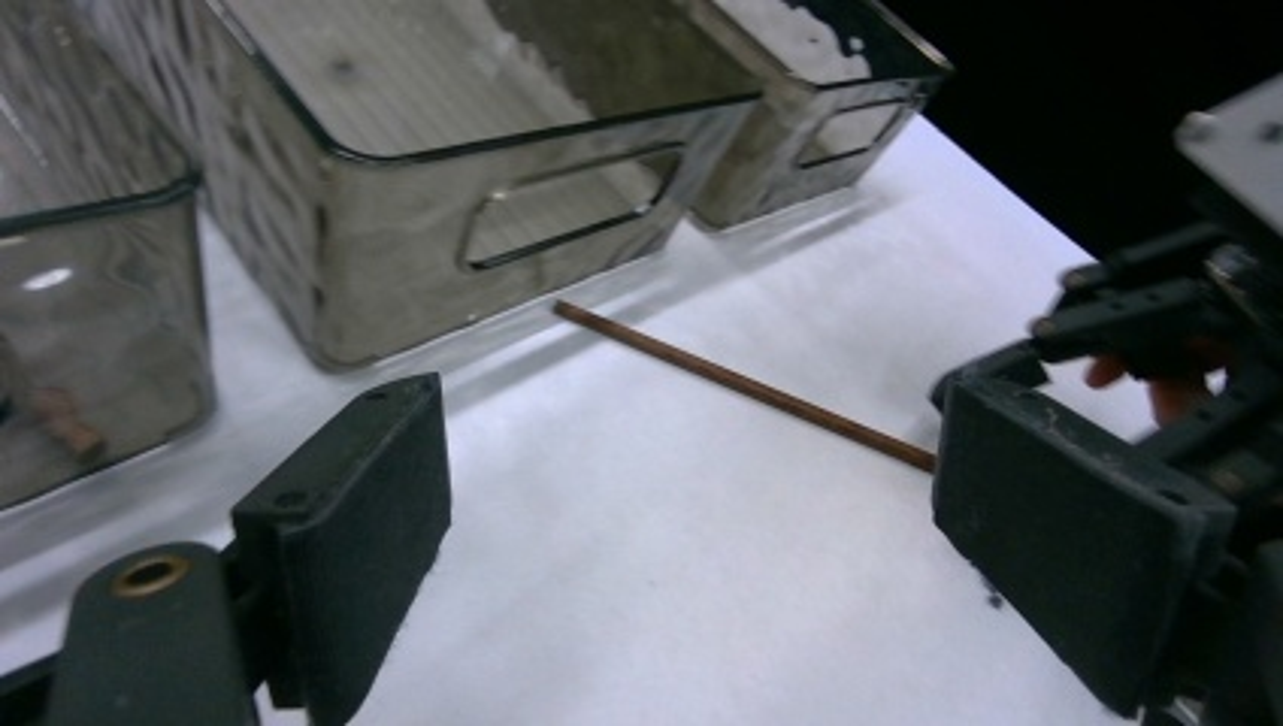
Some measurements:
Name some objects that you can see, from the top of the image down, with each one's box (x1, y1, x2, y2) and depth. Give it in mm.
1. transparent gray plastic bin: [79, 0, 756, 369], 135 mm
2. transparent gray plastic bin: [0, 0, 212, 508], 121 mm
3. transparent gray plastic bin: [675, 0, 950, 227], 323 mm
4. brown wooden stick: [554, 299, 935, 472], 257 mm

